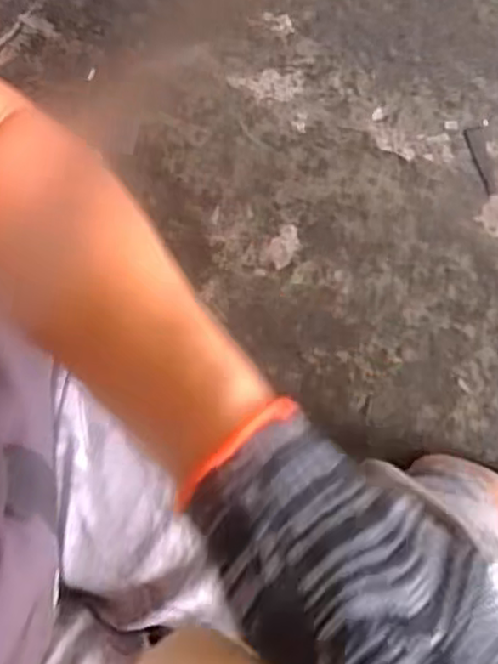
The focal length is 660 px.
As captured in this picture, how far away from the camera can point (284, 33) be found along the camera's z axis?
40.57 inches

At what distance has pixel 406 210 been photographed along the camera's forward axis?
95.0 centimetres

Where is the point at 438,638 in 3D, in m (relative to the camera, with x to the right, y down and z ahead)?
(0.048, 0.073, 0.188)

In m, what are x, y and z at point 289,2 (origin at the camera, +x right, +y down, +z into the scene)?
(0.070, -0.571, 1.042)

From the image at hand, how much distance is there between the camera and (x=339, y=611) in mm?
188

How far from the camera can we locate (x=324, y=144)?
0.981 m

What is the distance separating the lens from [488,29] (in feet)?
3.320

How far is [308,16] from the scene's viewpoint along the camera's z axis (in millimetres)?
1031

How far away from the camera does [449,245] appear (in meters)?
0.934

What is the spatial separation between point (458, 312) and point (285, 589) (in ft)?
2.541

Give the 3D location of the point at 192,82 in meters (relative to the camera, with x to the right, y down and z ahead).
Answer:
(-0.093, -0.418, 1.026)

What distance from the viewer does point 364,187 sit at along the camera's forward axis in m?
0.963

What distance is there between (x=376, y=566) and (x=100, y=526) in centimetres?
27.1

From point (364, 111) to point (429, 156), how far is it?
0.122m

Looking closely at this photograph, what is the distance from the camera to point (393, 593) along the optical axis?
0.618 feet
